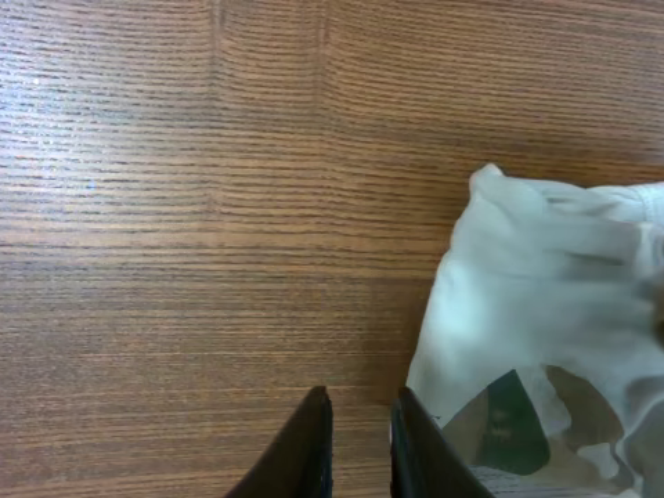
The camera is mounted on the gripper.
Prompt: Checking: how far is the spot at <140, 21> from the spot at <342, 357> in cm? Don't use digits.
Response: Fourteen centimetres.

Prompt: Estimate the distance that separates the spot at <523, 251> and the spot at <360, 419>. (in cm) Don't use digits.
Response: Nine centimetres.

Prompt: Using depth, how far is the spot at <591, 459> from the spot at <370, 327> in cm? Don't use digits.
Response: Ten centimetres.

Prompt: Need depth of the spot at <370, 327> from the camera. (in cm) Don't use digits.
Response: Eighteen centimetres.

